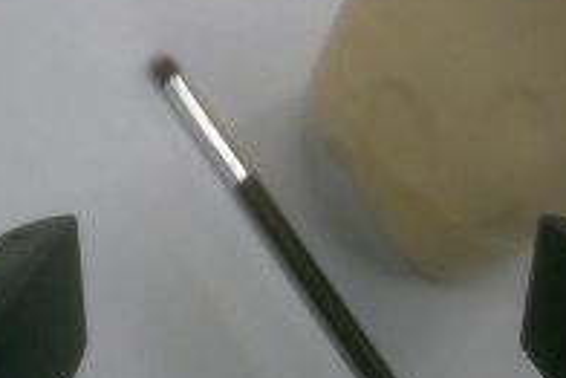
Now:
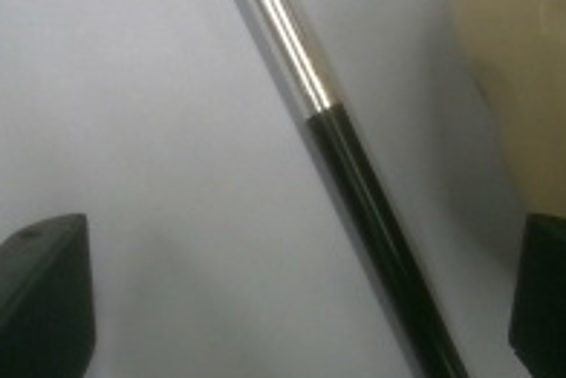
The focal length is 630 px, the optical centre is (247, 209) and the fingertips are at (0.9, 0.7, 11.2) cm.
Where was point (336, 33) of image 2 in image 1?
[245, 136]
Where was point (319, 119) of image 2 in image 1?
[241, 186]
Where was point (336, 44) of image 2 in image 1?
[246, 142]
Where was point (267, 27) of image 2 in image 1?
[202, 137]
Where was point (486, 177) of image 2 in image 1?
[353, 213]
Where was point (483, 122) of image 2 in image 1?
[342, 176]
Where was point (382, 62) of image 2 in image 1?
[275, 149]
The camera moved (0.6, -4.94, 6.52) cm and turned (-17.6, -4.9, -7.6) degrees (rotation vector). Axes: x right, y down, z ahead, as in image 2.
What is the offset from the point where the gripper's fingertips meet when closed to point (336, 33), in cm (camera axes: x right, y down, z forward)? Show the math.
Same point in image 1: (245, 136)
Lens distortion: small
Corrected for the turn = (245, 136) rotated by (17.6, 4.9, 7.6) degrees = (326, -70)
Shift in y = -70 - 33 = -103 px
Pixels from centre = -70 - 209 = -279 px
Depth = (focal length * move down - pixels from centre * move ahead) / shift = (630 * (-4.94) - (-279) * 6.52) / (-103) = (-3112.2 - (-1819.08)) / (-103) = -1293.12 / (-103) = 12.6 cm
Right of the camera = (x - centre x) * depth / focal length = (336 - 247) * 12.6 / 630 = 1.8 cm
Down from the camera = (y - centre y) * depth / focal length = (33 - 209) * 12.6 / 630 = -3.5 cm
From the fingertips = (right, down, depth) - fingertips = (1.8, -3.5, 12.6) - (0.9, 0.7, 11.2) = (0.9, -4.2, 1.4) cm
Between the fingers? no
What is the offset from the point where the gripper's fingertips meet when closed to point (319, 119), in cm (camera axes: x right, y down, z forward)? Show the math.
Same point in image 1: (241, 186)
Lens distortion: small
Corrected for the turn = (241, 186) rotated by (17.6, 4.9, 7.6) degrees = (313, -13)
Shift in y = -13 - 119 = -132 px
Pixels from centre = -13 - 209 = -222 px
Depth = (focal length * move down - pixels from centre * move ahead) / shift = (630 * (-4.94) - (-222) * 6.52) / (-132) = (-3112.2 - (-1447.44)) / (-132) = -1664.76 / (-132) = 12.6 cm
Right of the camera = (x - centre x) * depth / focal length = (319 - 247) * 12.6 / 630 = 1.4 cm
Down from the camera = (y - centre y) * depth / focal length = (119 - 209) * 12.6 / 630 = -1.8 cm
From the fingertips = (right, down, depth) - fingertips = (1.4, -1.8, 12.6) - (0.9, 0.7, 11.2) = (0.5, -2.5, 1.4) cm
Between the fingers? no
